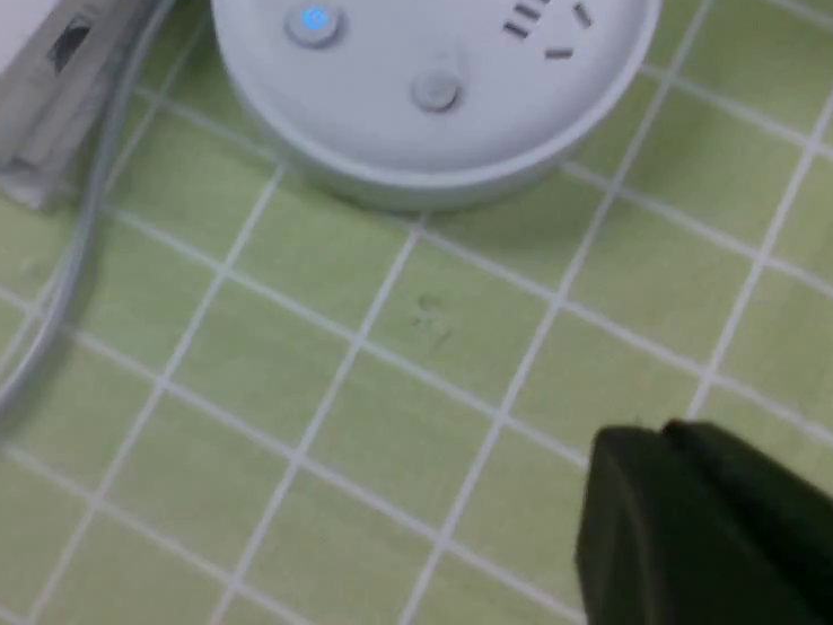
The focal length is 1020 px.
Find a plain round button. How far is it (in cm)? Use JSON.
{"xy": [316, 19], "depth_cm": 30.1}
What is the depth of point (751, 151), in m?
0.321
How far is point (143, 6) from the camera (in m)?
0.327
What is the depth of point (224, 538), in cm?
30.1
